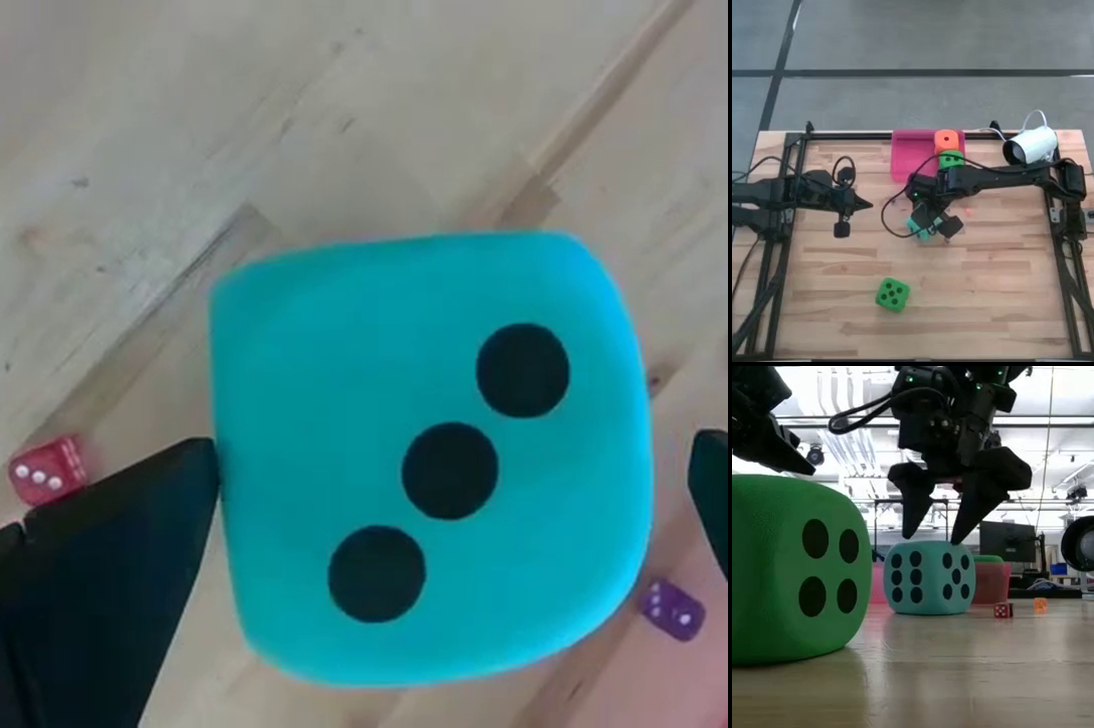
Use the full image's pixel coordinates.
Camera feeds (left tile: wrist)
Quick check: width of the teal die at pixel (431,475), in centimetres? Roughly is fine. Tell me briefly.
The breadth of the teal die at pixel (431,475) is about 7 cm.
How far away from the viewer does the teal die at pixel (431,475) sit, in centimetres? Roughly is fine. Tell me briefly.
The distance from the camera to the teal die at pixel (431,475) is 11 cm.
